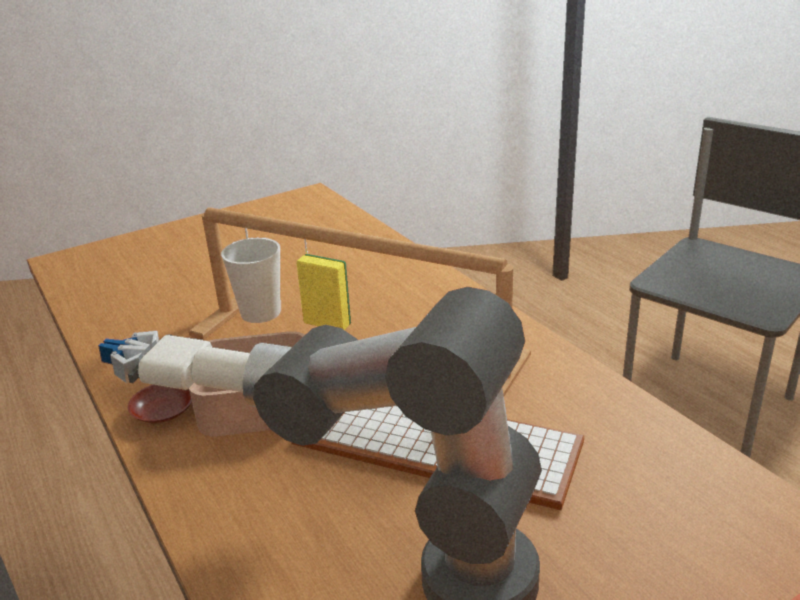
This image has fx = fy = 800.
Question: From this vantage point, how far off is the sponge @ (x=324, y=291)?
Answer: Approximately 47.0 inches.

Question: From this vantage point, how far off is the cup @ (x=254, y=277)?
Answer: Approximately 46.9 inches.

Question: From this vantage point, how far off is the bowl @ (x=159, y=403)?
Answer: Approximately 44.9 inches.

Question: From this vantage point, how far off is the surface at (x=773, y=240)?
Answer: Approximately 138.5 inches.

Question: From this vantage point, how far off is the surface at (x=455, y=281)?
Answer: Approximately 56.0 inches.

Question: From this vantage point, how far off is the surface at (x=299, y=333)?
Answer: Approximately 45.9 inches.

Question: Given the surface at (x=0, y=327) and the surface at (x=361, y=428), return the one closer to the camera.
Answer: The surface at (x=361, y=428).

